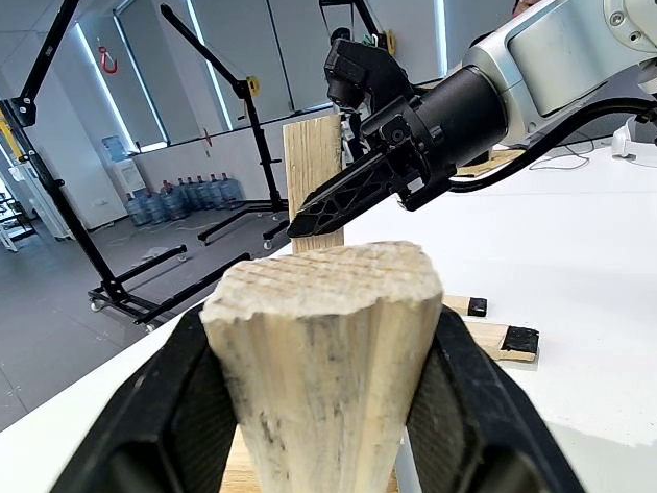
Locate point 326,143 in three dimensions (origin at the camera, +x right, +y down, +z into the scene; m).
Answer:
(-0.001, -0.064, 0.201)

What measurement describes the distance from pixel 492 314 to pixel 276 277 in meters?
0.35

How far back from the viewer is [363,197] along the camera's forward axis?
18.1 centimetres

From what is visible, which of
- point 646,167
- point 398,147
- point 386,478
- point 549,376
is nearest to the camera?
point 386,478

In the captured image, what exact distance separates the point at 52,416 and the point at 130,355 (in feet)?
0.33

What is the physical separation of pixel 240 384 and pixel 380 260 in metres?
0.04

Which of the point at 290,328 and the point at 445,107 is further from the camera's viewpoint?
the point at 445,107

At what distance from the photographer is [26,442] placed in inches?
12.80

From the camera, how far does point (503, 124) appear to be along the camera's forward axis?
175mm

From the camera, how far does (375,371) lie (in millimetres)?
64

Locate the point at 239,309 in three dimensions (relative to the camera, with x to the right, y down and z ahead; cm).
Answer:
(-1.8, 1.3, 6.2)

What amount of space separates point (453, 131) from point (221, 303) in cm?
15.9

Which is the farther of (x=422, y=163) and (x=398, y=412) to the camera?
(x=422, y=163)

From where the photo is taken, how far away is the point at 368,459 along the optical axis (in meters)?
0.08

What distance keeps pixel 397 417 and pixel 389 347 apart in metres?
0.02

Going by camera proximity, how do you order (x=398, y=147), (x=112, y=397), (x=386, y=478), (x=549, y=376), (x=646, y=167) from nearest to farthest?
1. (x=112, y=397)
2. (x=386, y=478)
3. (x=398, y=147)
4. (x=549, y=376)
5. (x=646, y=167)

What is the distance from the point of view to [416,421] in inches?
2.77

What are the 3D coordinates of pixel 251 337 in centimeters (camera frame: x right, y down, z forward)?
(-1.5, 1.8, 6.2)

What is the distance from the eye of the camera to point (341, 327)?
0.06 meters

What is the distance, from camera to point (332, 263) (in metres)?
0.07

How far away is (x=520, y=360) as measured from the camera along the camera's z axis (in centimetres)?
29.0

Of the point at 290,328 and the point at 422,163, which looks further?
the point at 422,163
